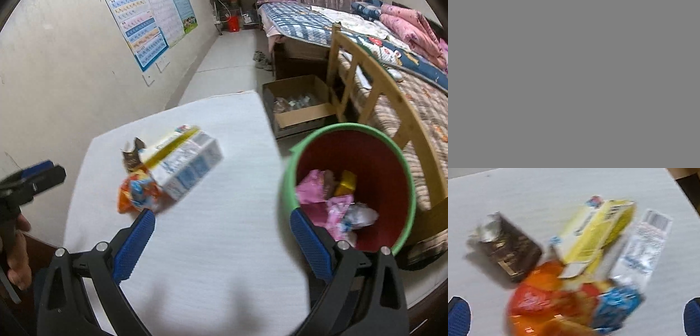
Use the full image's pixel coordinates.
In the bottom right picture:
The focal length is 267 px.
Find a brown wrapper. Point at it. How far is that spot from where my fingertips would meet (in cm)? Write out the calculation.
Where the fingertips would meet: at (578, 296), depth: about 13.1 cm
Brown wrapper: at (504, 247), depth: about 29.7 cm
Forward = object depth - fingertip depth = 29.7 - 13.1 = 16.6 cm
Right of the fingertips: about -8.5 cm
Down from the fingertips: about -1.1 cm
Total distance = sqrt(forward^2 + right^2 + down^2) = sqrt(16.6^2 + (-8.5)^2 + (-1.1)^2) = 18.7 cm
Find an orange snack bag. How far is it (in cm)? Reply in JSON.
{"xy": [543, 321], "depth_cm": 24.2}
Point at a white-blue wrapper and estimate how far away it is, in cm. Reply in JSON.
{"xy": [642, 252], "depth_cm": 27.4}
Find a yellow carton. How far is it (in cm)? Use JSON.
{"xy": [595, 235], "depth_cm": 29.8}
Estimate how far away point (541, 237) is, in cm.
33.0
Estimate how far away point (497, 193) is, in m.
0.359
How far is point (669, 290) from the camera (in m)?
0.310
